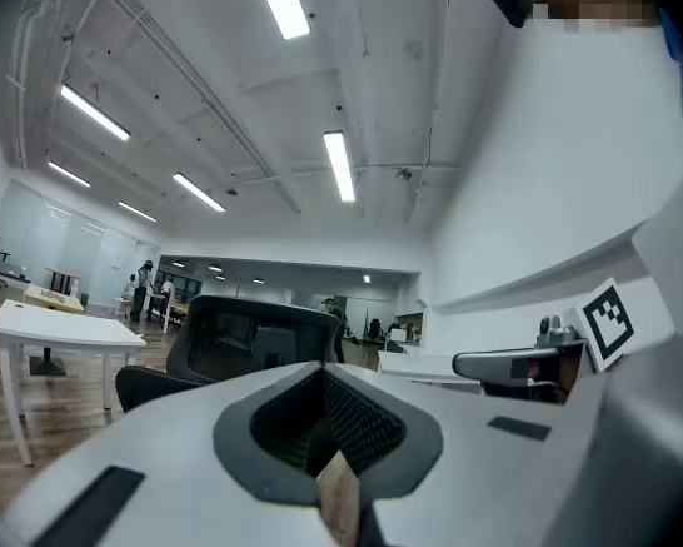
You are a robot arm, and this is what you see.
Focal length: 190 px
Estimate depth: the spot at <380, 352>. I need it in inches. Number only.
90.5
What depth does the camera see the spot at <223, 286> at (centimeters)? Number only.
540.3
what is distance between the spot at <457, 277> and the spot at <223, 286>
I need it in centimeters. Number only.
616.7
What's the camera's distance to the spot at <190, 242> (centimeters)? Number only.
477.1
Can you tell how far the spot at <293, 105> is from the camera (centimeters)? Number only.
179.6
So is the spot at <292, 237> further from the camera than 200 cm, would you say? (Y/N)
Y.
